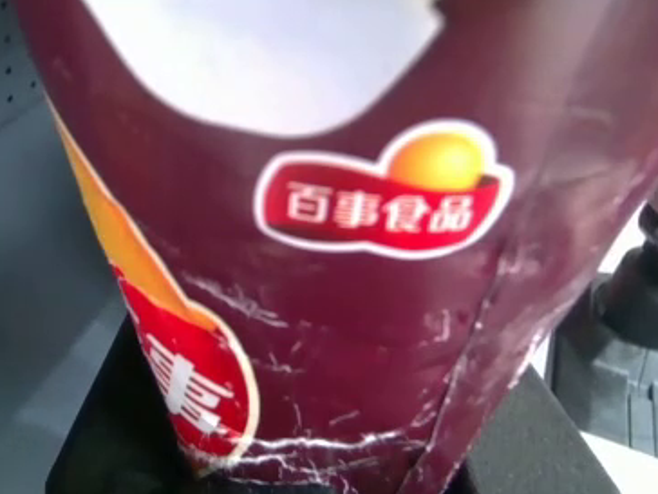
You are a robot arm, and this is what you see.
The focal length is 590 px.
> Give me the range from the camera to pixel (69, 218).
a. 26.1 centimetres
b. 38.1 centimetres
c. 17.9 centimetres
d. 55.5 centimetres
b.
> What's the camera's distance to pixel (78, 252)?
a. 36.5 centimetres
b. 20.1 centimetres
c. 11.1 centimetres
d. 66.4 centimetres
a.
> Pixel (2, 171) vs pixel (9, 382): how much deeper into the scene is the first?
a. 4.7 centimetres
b. 2.5 centimetres
c. 8.8 centimetres
c.
> Camera-to-pixel (47, 183) range?
a. 39.2 centimetres
b. 84.8 centimetres
a.
> the camera and pixel (35, 234) more than 50 centimetres apart?
a. No
b. Yes
a.
